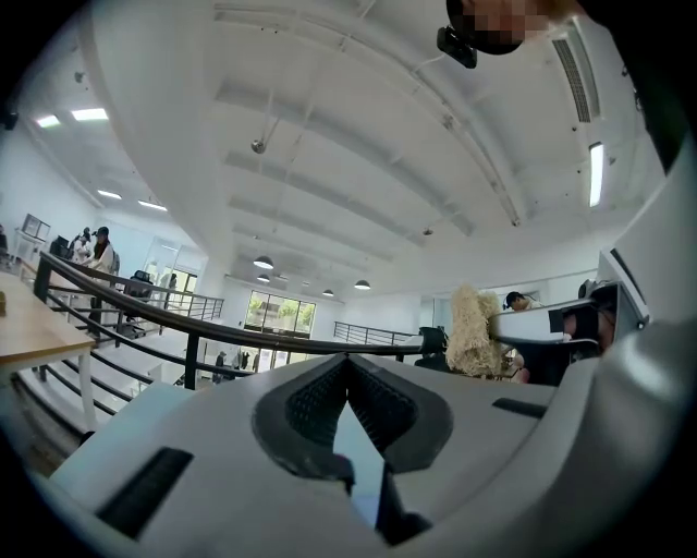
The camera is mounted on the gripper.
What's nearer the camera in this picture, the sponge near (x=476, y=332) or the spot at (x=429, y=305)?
The sponge near (x=476, y=332) is closer.
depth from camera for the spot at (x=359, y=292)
Its depth is about 677 centimeters.
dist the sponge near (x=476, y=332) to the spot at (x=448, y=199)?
It comes to 416 centimeters.
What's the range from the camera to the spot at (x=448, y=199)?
Somewhere near 323 centimeters.
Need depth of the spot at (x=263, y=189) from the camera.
I'd say 363 centimeters.
